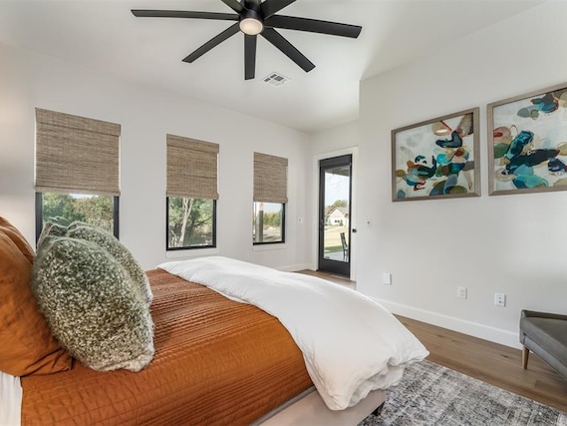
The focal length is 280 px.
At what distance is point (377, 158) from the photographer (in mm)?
3402

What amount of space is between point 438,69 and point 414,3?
2.95 feet

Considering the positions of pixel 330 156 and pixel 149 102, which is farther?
pixel 330 156

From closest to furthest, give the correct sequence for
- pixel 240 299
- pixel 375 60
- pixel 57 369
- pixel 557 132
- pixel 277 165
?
1. pixel 57 369
2. pixel 240 299
3. pixel 557 132
4. pixel 375 60
5. pixel 277 165

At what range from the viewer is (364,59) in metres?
2.96

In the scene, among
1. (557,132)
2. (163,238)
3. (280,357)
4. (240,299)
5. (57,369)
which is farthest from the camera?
(163,238)

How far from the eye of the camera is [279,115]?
4.57m

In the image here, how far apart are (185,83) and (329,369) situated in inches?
138

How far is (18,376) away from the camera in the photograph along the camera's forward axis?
0.75m

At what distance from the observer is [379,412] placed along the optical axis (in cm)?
154

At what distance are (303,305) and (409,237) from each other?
2.25m

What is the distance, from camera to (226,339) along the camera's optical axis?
40.7 inches

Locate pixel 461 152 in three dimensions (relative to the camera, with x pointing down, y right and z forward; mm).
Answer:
(-575, 1678, 2721)

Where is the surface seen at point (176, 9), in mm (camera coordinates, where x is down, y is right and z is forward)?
(-1635, -862, 2225)

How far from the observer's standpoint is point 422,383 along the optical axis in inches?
73.0

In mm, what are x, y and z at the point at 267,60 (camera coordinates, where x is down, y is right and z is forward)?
(-1591, -173, 2925)

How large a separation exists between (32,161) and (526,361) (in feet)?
15.0

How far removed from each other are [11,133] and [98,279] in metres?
2.91

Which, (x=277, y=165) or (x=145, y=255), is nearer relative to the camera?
(x=145, y=255)

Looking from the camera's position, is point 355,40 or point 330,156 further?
point 330,156

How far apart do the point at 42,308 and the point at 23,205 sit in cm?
268

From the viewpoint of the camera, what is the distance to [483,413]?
1598 millimetres

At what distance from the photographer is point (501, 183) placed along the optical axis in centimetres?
249
